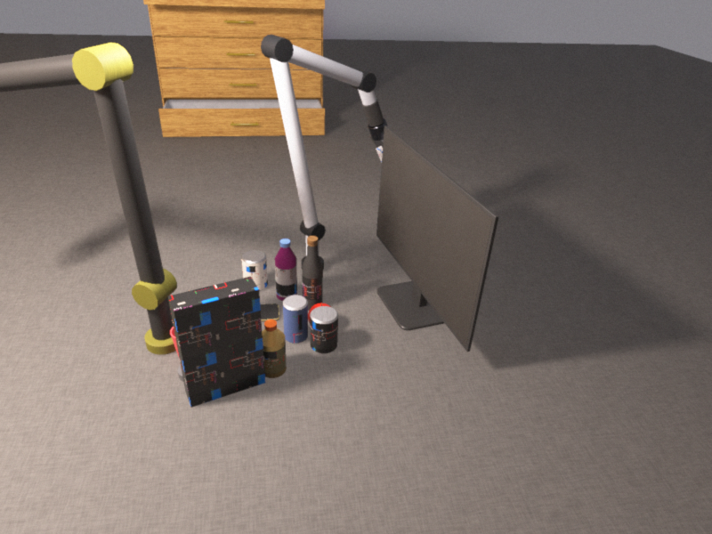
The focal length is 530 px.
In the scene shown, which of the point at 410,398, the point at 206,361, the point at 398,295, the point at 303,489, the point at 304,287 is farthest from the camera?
the point at 398,295

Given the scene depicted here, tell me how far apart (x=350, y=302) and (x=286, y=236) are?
1.500 feet

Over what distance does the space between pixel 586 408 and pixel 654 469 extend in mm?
191

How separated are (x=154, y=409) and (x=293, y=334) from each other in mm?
387

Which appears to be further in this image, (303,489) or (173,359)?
(173,359)

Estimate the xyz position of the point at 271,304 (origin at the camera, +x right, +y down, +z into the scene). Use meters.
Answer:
(-0.251, 0.113, 1.569)

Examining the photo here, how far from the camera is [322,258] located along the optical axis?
1752 millimetres

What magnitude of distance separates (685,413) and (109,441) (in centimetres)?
135.2

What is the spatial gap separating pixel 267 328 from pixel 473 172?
1.606 meters

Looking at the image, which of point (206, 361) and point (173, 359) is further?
point (173, 359)

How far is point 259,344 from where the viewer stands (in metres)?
1.239

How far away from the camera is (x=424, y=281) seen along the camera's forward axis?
1.499m

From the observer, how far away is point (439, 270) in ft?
4.609

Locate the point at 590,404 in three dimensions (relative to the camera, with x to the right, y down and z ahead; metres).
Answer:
(0.580, 0.340, 1.301)

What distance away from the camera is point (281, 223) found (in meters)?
2.011

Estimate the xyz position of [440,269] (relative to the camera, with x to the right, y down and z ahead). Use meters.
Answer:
(0.224, 0.006, 1.399)

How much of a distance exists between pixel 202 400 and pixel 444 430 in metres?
0.570

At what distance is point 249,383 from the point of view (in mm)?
1286

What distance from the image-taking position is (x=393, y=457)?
1.144 meters

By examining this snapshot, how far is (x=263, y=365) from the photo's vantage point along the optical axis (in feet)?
4.195

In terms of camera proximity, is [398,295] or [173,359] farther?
[398,295]

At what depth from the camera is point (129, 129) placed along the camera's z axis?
1.096 metres

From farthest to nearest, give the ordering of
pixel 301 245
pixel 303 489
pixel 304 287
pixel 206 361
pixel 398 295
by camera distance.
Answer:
pixel 301 245 → pixel 398 295 → pixel 304 287 → pixel 206 361 → pixel 303 489
